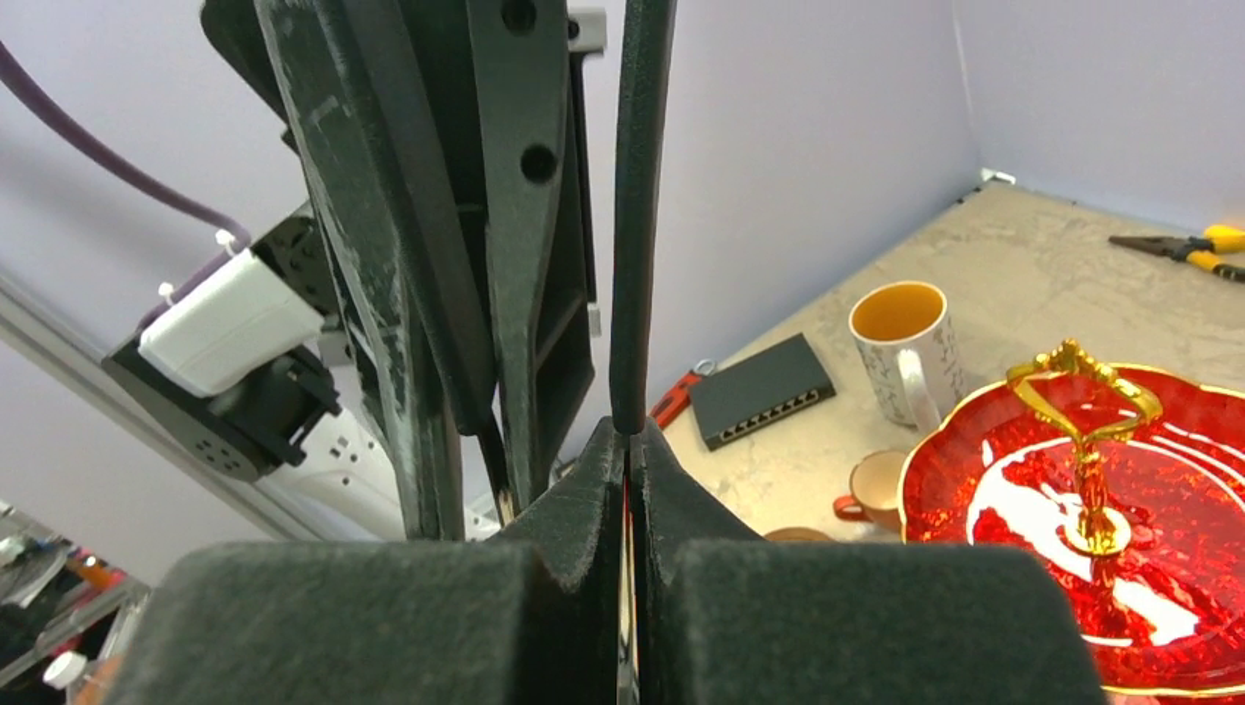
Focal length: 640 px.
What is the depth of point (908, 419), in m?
0.623
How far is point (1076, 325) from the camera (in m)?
0.628
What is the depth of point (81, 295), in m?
0.624
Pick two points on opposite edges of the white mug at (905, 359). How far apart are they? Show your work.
True size ≈ 8.0 cm
Endpoints: (868, 373), (955, 342)
Size in pixels = sqrt((955 - 868)^2 + (373 - 342)^2) = 92 px
